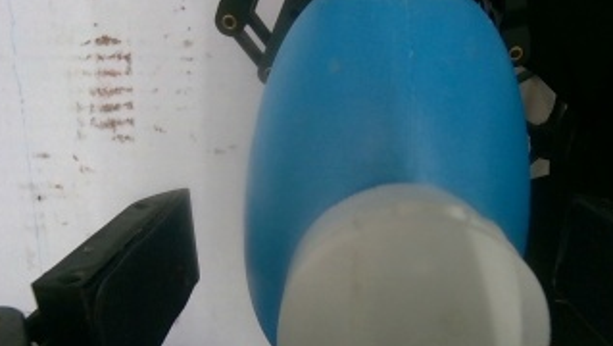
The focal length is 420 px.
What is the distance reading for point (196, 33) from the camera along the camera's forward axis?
289 millimetres

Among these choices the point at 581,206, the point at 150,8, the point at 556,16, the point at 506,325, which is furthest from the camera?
the point at 556,16

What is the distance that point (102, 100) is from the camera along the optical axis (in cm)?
29.8

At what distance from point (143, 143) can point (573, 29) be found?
1.362ft

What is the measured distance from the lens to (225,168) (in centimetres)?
30.6

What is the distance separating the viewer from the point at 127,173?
30.8 centimetres

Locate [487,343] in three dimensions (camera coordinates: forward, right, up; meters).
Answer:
(0.059, 0.026, -0.025)

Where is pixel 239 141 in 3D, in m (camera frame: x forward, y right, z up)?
(0.302, -0.047, 0.022)

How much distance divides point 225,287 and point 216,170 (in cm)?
9.1

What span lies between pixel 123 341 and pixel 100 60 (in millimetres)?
270

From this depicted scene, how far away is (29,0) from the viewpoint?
286 mm

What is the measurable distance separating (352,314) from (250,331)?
0.295 meters

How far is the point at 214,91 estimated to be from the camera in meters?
0.296

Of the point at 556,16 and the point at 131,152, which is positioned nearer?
the point at 131,152

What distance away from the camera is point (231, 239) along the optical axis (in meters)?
0.315

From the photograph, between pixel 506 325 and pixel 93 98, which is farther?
pixel 93 98

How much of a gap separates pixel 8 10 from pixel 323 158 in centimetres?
29.4

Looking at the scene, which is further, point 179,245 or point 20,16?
point 20,16

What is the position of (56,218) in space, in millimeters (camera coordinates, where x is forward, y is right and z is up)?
(314, -182, -33)

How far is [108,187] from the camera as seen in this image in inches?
12.19

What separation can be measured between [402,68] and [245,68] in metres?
0.220

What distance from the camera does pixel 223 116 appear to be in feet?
0.982

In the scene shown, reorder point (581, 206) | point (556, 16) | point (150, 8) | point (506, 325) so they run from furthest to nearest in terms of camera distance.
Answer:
point (556, 16), point (150, 8), point (581, 206), point (506, 325)
